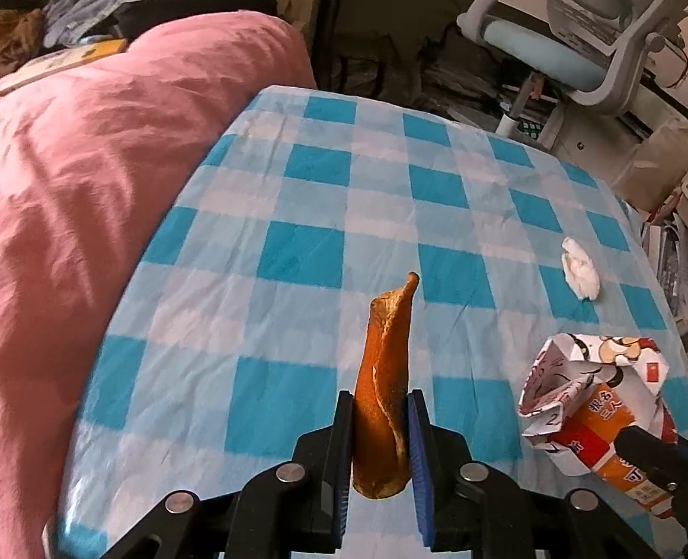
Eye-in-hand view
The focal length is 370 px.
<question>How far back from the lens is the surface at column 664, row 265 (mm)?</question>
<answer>Along the camera's viewing axis, the surface at column 664, row 265 is 656 millimetres out.</answer>
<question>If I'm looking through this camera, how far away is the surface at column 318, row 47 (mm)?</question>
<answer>The surface at column 318, row 47 lies at roughly 995 millimetres from the camera.</answer>
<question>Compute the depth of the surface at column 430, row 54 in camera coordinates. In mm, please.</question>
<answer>From where the picture was taken, the surface at column 430, row 54 is about 1172 millimetres away.</answer>
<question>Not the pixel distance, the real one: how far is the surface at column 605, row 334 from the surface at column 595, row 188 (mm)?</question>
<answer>distance from the surface at column 605, row 334 to the surface at column 595, row 188 is roughly 250 millimetres</answer>
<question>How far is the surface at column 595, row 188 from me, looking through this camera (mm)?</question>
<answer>The estimated depth of the surface at column 595, row 188 from the camera is 388 millimetres.</answer>
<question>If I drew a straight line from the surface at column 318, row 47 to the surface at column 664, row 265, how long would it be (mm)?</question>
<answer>As the crow flies, the surface at column 318, row 47 to the surface at column 664, row 265 is 1177 millimetres.</answer>
